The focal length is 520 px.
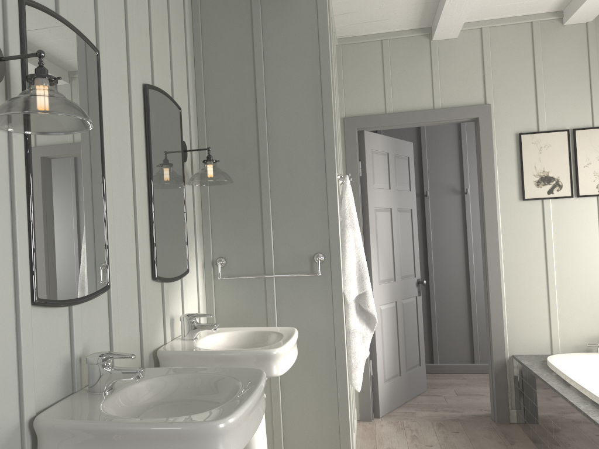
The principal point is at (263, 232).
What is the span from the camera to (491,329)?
3555mm

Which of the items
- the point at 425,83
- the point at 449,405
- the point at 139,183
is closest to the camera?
the point at 139,183

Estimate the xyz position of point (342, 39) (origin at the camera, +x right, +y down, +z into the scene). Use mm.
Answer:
(578, -1408, 3766)

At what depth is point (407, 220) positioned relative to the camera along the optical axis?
4.25m

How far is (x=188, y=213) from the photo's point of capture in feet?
8.79

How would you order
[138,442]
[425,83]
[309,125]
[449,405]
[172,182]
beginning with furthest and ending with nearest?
[449,405] → [425,83] → [309,125] → [172,182] → [138,442]

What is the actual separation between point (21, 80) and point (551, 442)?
3104mm

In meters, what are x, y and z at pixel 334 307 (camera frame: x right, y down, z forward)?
(0.38, 0.40, 2.76)

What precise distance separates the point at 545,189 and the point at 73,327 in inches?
126

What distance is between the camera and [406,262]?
13.7ft

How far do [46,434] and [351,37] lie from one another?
3337 millimetres

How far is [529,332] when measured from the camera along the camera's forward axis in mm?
3524

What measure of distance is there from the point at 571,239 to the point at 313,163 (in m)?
1.97

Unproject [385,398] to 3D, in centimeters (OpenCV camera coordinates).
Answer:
(90, 122, 381)

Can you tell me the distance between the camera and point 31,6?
4.69 feet

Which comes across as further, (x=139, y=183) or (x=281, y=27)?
(x=281, y=27)

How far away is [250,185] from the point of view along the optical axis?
286cm

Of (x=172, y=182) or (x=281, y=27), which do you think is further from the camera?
(x=281, y=27)

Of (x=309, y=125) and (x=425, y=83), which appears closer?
(x=309, y=125)

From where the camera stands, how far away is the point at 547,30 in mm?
3516

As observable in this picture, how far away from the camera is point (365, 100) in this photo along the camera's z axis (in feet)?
12.3

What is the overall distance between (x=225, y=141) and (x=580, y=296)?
258 cm

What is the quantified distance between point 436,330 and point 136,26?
12.8ft
